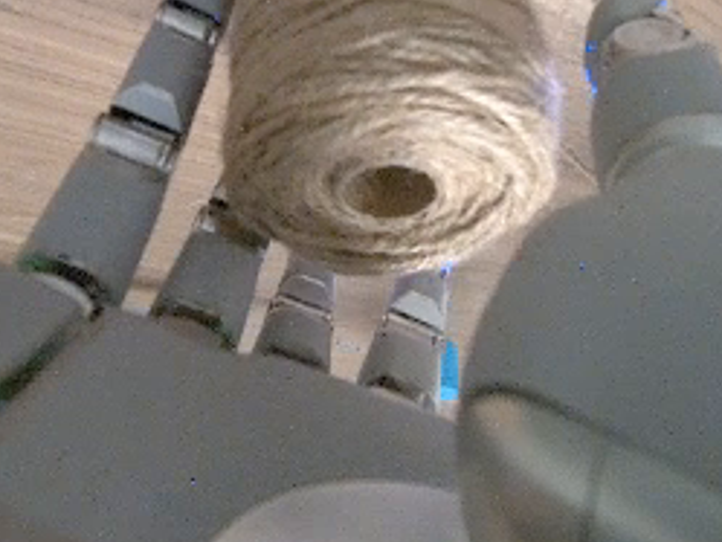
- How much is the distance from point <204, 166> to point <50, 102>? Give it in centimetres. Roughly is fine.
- 7 centimetres.
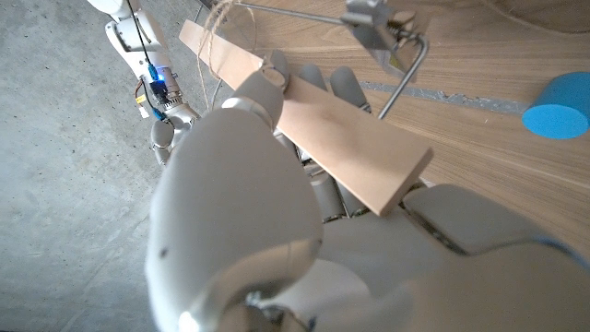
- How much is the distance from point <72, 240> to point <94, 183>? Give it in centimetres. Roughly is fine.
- 27 centimetres.
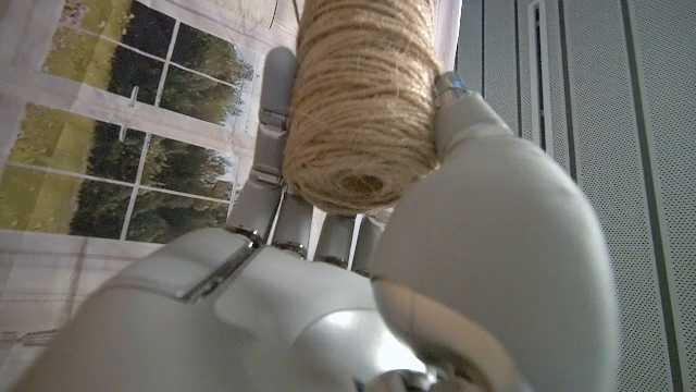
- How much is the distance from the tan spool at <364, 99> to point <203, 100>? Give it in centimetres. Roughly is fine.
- 44 centimetres.
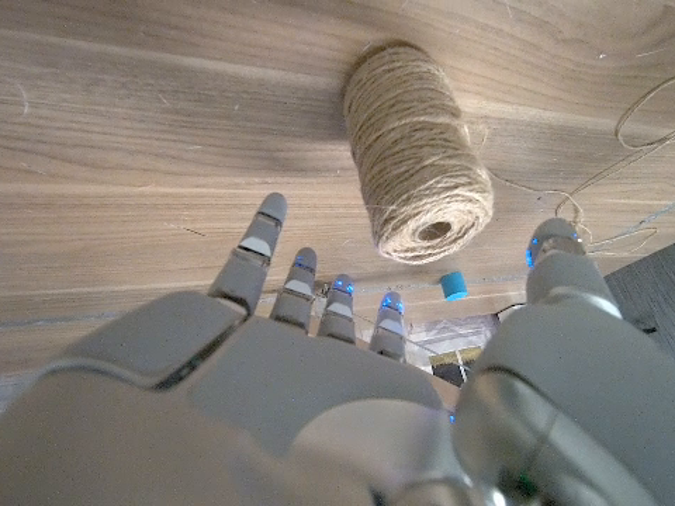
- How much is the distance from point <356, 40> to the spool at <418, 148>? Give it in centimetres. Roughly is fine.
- 8 centimetres.
